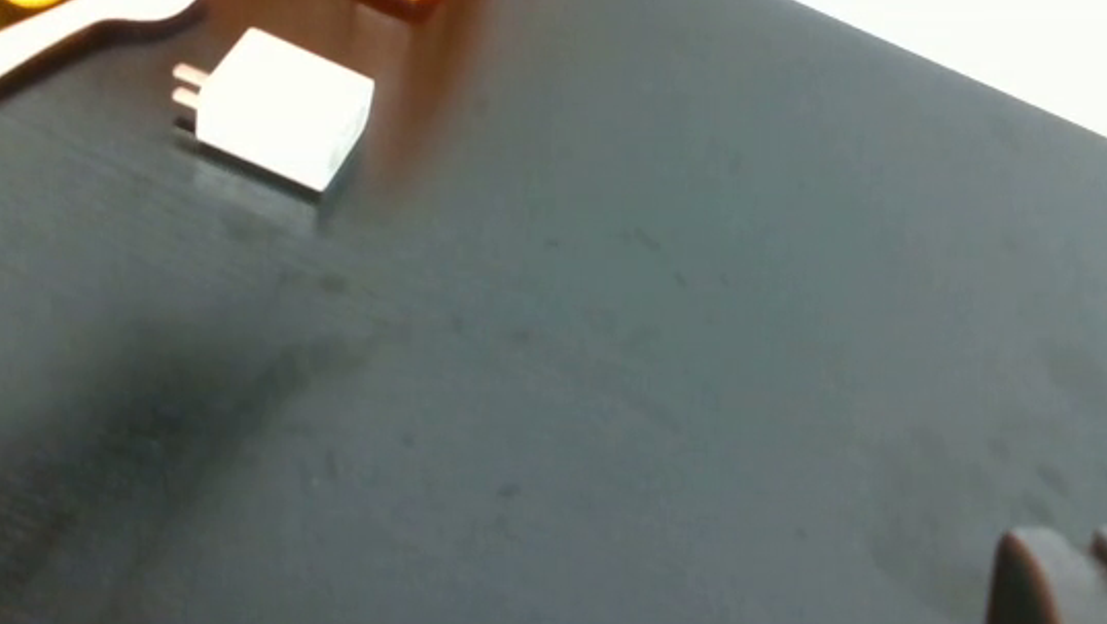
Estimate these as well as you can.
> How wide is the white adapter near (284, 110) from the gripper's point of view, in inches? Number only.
2.0
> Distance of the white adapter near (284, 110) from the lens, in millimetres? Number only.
487
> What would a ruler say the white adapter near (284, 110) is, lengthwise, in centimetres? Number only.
7.3
